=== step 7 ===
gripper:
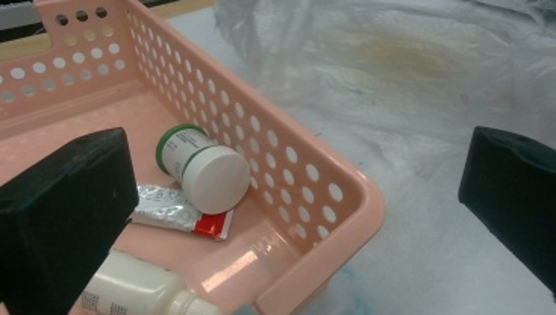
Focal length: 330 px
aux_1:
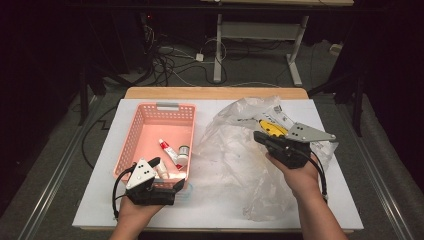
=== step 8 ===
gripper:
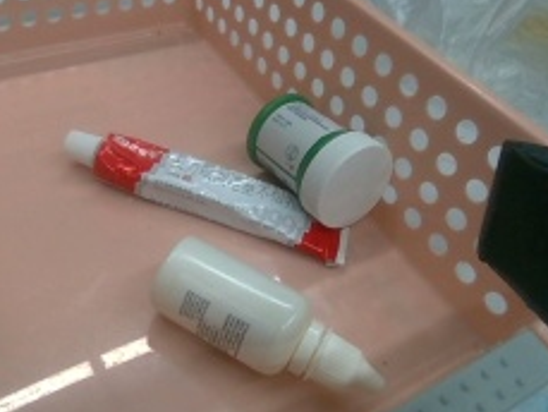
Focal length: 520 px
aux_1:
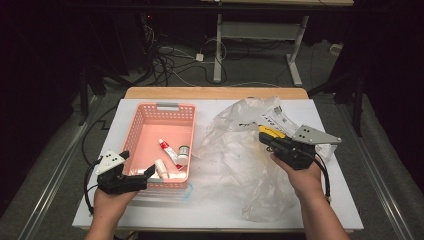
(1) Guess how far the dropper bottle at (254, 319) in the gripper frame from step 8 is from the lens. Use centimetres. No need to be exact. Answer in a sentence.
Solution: That's 18 centimetres.
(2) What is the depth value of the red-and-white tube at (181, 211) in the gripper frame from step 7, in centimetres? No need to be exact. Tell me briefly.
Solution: About 20 centimetres from the camera.
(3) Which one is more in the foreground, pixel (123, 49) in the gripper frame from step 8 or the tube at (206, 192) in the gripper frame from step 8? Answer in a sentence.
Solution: The tube at (206, 192) in the gripper frame from step 8 is nearer.
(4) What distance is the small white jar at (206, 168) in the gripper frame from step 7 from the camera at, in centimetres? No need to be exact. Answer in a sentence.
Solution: It's roughly 18 centimetres from the lens.
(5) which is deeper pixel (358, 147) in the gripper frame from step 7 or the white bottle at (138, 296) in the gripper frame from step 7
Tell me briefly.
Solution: Probably pixel (358, 147) in the gripper frame from step 7.
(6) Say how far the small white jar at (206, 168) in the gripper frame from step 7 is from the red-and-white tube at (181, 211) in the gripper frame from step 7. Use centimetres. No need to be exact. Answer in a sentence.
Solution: They're about 4 centimetres apart.
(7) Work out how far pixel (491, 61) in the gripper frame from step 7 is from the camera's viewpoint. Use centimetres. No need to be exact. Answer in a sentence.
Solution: I'd say 37 centimetres.
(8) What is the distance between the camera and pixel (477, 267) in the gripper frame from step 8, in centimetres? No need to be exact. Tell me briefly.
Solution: Maybe 21 centimetres.
